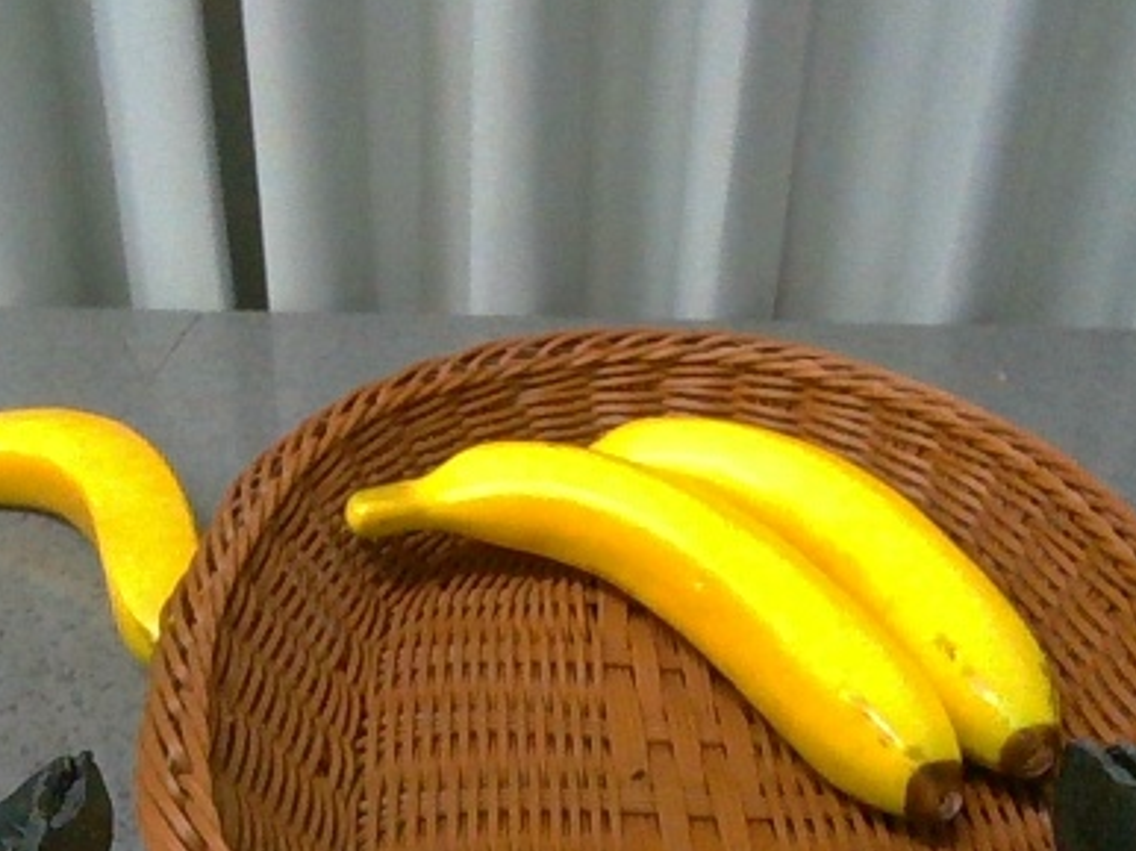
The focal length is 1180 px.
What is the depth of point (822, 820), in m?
0.298
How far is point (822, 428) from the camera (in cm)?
40.8
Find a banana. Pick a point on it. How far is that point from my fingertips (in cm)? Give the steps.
Where the fingertips would meet: pixel (544, 778), depth ≈ 10.0 cm
Banana: pixel (740, 596), depth ≈ 32.7 cm
Forward = object depth - fingertip depth = 32.7 - 10.0 = 22.7 cm
Right of the fingertips ≈ 7.2 cm
Down from the fingertips ≈ 0.0 cm
Total distance = √(forward² + right² + down²) = √(22.7² + 7.2² + 0.0²) = 23.8 cm
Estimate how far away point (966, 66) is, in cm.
58.4
